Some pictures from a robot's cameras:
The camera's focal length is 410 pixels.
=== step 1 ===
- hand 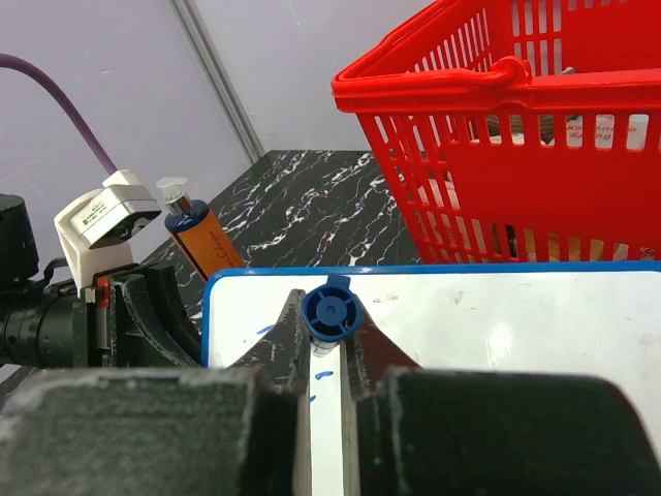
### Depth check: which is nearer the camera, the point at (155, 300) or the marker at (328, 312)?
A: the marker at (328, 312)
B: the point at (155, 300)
A

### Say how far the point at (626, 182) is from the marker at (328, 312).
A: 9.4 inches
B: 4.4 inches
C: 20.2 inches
A

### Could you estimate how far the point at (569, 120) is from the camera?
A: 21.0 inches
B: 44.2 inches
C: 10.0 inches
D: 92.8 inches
C

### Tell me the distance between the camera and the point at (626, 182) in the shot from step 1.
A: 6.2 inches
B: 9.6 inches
B

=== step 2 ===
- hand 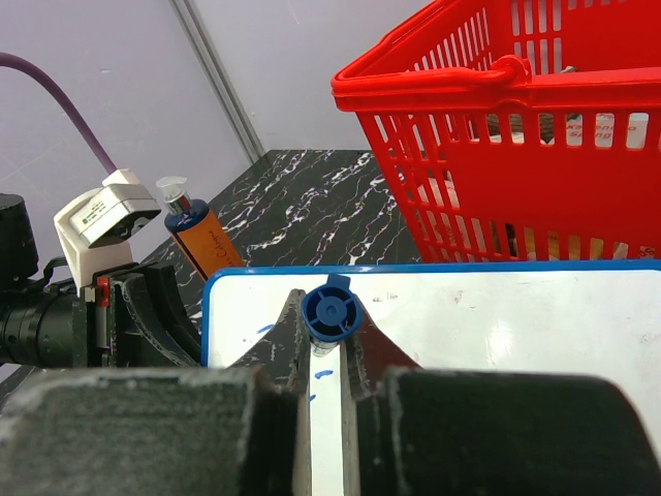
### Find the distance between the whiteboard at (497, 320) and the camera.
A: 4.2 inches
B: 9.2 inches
B

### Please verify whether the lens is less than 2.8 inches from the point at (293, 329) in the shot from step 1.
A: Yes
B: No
B

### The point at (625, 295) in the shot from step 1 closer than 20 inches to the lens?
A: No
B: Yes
B

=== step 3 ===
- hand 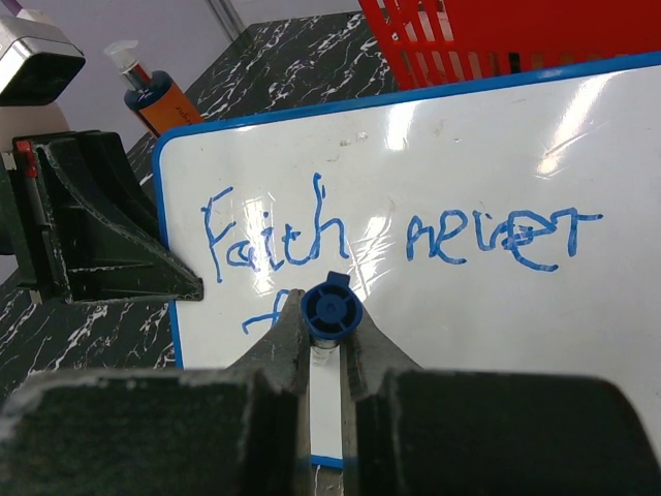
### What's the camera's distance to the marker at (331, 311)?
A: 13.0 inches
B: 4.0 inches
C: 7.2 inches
B

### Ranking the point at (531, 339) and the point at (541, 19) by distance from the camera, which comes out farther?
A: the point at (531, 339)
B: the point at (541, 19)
B

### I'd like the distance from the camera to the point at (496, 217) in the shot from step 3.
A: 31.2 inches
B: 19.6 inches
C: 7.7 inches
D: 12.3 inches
C

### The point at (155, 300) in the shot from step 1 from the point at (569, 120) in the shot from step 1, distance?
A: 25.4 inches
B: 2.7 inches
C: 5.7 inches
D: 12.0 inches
D

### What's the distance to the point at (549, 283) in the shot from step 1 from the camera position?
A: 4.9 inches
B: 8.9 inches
B

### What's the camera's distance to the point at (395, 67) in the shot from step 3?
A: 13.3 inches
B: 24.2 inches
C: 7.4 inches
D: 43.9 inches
A

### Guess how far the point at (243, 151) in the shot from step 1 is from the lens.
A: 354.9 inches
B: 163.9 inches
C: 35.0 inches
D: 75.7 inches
C

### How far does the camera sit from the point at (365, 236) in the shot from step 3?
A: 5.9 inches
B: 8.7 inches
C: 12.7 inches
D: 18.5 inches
B

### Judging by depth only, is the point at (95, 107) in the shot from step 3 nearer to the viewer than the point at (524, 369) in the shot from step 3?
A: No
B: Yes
A

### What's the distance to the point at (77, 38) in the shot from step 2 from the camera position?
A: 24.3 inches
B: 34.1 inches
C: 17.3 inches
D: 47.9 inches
A

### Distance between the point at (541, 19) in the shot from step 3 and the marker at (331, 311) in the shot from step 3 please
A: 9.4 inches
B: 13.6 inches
A

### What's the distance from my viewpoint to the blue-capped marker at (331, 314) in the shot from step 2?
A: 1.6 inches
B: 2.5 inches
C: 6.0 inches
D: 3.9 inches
D

